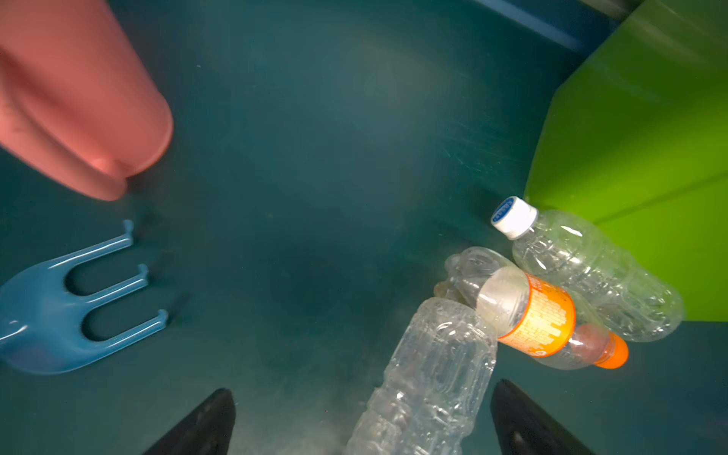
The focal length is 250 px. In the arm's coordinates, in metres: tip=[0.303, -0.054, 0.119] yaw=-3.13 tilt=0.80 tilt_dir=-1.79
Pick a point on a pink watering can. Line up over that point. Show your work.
Pink watering can: at (84, 109)
Where the gripper would land: (322, 366)
Error right in the image ≈ -0.146 m
Error up in the image ≈ 0.137 m
Image right, in the arm's axes = (cos(yaw), sin(yaw)) = (cos(-3.13), sin(-3.13)) = (-1.000, -0.012)
Image up, in the arm's axes = (-sin(yaw), cos(yaw)) = (0.012, -1.000)
Move = error right * image right + error up * image up = -0.146 * (-1.000, -0.012) + 0.137 * (0.012, -1.000) = (0.148, -0.135) m
Target = tip + move = (0.303, -0.054) + (0.148, -0.135) = (0.451, -0.189) m
Distance to move = sqrt(0.148^2 + (-0.135)^2) = 0.200 m
Lined up before the move (within 0.02 m)? 0.200 >= 0.02, so no
